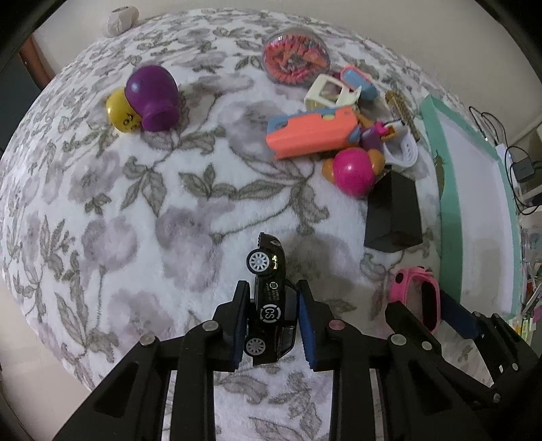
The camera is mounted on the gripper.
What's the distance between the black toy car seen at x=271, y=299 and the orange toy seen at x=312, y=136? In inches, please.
4.4in
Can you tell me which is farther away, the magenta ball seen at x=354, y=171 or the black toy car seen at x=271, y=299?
The magenta ball
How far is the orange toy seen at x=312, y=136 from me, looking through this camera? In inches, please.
5.4in
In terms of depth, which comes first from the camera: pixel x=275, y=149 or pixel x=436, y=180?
Pixel x=275, y=149
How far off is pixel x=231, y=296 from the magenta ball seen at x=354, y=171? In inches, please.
4.8in
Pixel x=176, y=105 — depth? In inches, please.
5.9in
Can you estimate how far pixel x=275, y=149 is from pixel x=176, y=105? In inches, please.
4.1in
